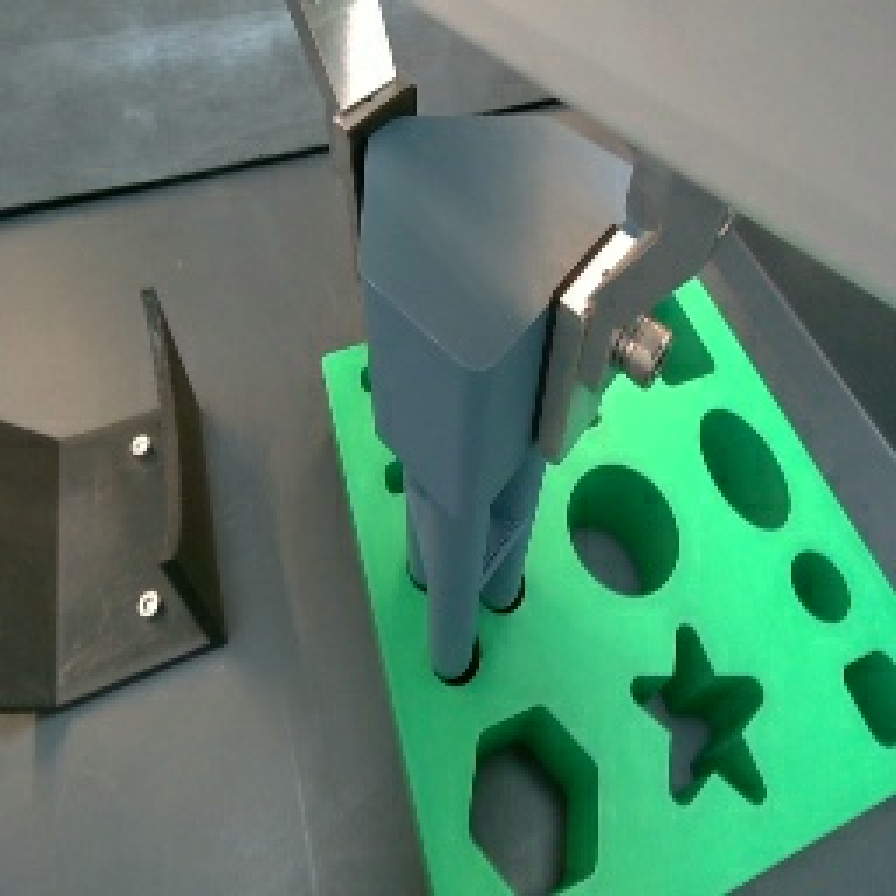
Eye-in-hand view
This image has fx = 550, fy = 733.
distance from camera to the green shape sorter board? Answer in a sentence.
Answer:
Along the camera's viewing axis, the green shape sorter board is 9.1 inches out.
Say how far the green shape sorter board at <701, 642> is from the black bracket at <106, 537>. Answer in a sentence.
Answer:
The distance of the green shape sorter board at <701, 642> from the black bracket at <106, 537> is about 11.5 inches.
